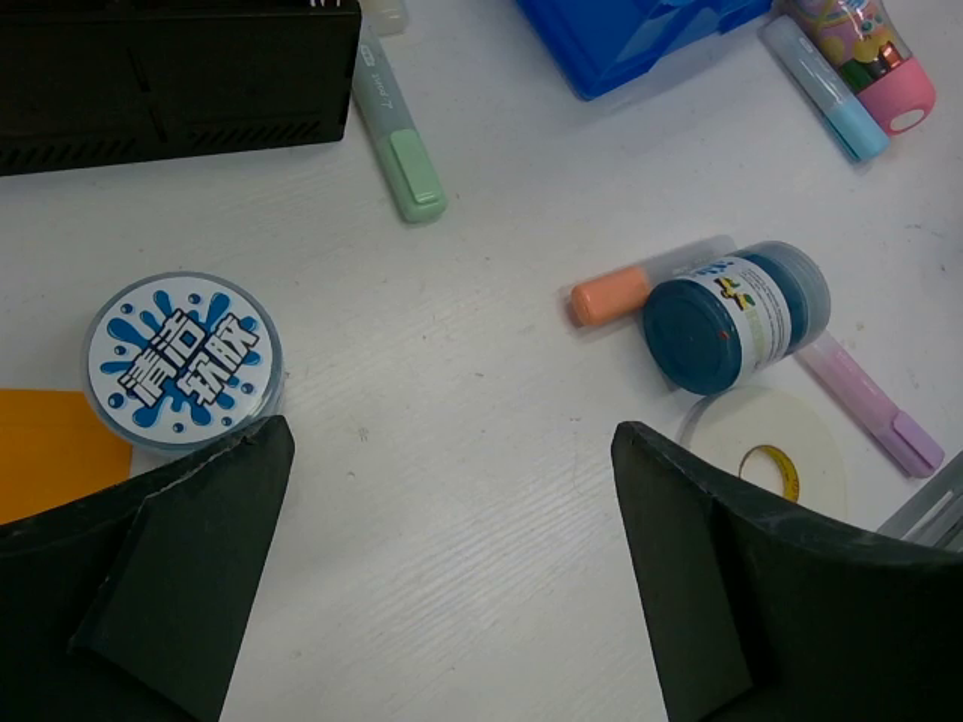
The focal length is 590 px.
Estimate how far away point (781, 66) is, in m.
0.41
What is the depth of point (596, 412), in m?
0.32
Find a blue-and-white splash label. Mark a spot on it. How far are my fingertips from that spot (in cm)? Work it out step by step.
Where the fingertips would meet: pixel (448, 433), depth ≈ 14.9 cm
Blue-and-white splash label: pixel (184, 361), depth ≈ 20.0 cm
Forward = object depth - fingertip depth = 20.0 - 14.9 = 5.1 cm
Right of the fingertips ≈ -9.2 cm
Down from the fingertips ≈ -1.8 cm
Total distance = √(forward² + right² + down²) = √(5.1² + (-9.2)² + (-1.8)²) = 10.7 cm
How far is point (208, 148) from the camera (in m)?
0.28
